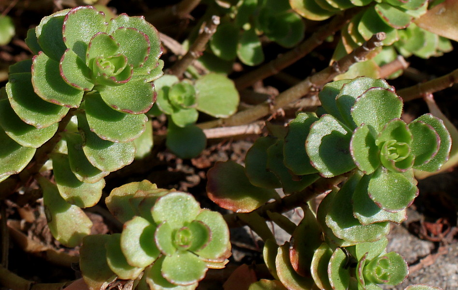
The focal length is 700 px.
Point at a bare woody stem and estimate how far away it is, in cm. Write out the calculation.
Location: (300, 86)
Edges: (202, 128), (384, 38)
Size in the image = sqrt((384 - 202)^2 + (128 - 38)^2) = 203 px
Actual size: about 6.5 cm
Distance from the camera = focal length * actual size / size in the image = 700 * 6.5 / 203 = 22.4 cm
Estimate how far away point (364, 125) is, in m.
0.16
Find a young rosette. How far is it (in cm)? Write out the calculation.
Location: (375, 140)
Edges: (320, 98), (432, 171)
Size in the image = sqrt((432 - 320)^2 + (171 - 98)^2) = 134 px
Actual size: about 3.1 cm
Distance from the camera = focal length * actual size / size in the image = 700 * 3.1 / 134 = 16.2 cm
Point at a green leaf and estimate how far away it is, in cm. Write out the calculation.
Location: (234, 190)
Edges: (207, 174), (264, 203)
Size in the image = sqrt((264 - 207)^2 + (203 - 174)^2) = 64 px
Actual size: about 1.7 cm
Distance from the camera = focal length * actual size / size in the image = 700 * 1.7 / 64 = 18.6 cm
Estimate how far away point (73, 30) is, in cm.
16.1
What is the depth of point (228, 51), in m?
0.24
